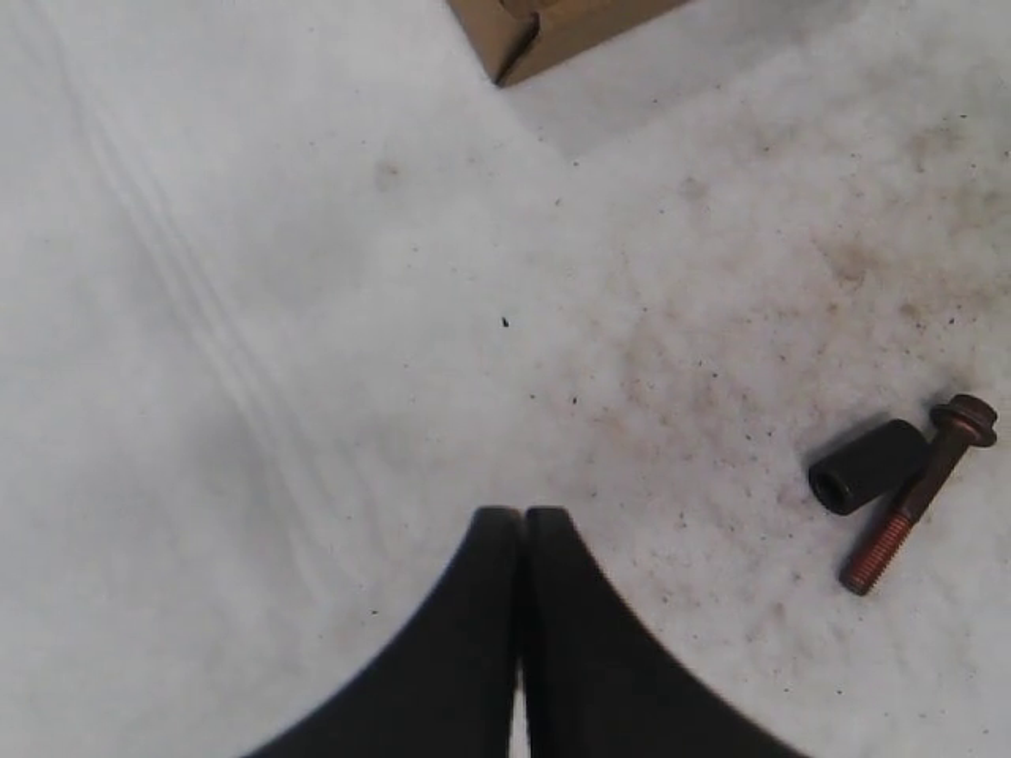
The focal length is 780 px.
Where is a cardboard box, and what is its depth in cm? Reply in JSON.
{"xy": [522, 38], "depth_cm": 20.8}
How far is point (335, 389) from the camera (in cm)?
21.3
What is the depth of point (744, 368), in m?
0.25
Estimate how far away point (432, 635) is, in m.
0.08
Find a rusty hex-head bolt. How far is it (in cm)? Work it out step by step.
Position in the image: (964, 422)
Edge pixels: (841, 571), (983, 402)
Apparent span = √((983 − 841)² + (571 − 402)²) = 221 px
Real span ≈ 7.0 cm
Depth = focal length × real span ÷ apparent span = 780 × 7.0 ÷ 221 = 24.7 cm
